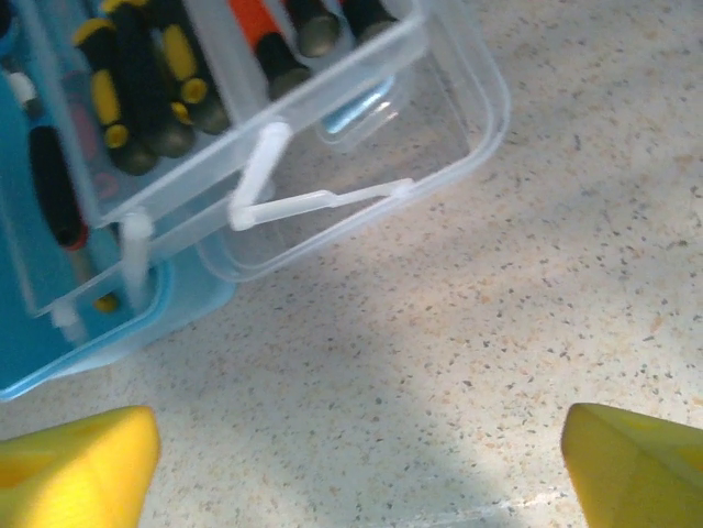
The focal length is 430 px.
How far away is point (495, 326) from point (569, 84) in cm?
12.6

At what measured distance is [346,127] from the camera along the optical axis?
0.251 metres

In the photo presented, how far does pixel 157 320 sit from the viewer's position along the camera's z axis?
21.1 cm

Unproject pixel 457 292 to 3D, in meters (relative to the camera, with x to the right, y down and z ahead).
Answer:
(0.055, 0.012, 0.227)

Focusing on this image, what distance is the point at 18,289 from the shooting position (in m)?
0.285

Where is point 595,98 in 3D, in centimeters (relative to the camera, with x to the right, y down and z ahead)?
(11.8, -8.3, 20.7)

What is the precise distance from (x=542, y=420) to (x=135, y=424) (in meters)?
0.191

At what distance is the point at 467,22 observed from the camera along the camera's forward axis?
0.229 m

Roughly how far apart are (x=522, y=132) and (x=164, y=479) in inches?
12.20

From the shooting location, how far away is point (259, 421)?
265 millimetres

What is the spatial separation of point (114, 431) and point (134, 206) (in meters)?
0.082

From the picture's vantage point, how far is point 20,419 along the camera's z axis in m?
0.339

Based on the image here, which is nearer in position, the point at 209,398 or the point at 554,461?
the point at 554,461

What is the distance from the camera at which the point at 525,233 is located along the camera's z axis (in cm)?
21.7

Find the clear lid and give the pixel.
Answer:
[439, 121]

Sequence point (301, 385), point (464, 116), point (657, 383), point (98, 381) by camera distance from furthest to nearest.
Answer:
point (98, 381)
point (301, 385)
point (464, 116)
point (657, 383)

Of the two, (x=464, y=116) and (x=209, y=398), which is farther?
(x=209, y=398)

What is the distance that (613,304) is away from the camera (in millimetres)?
202
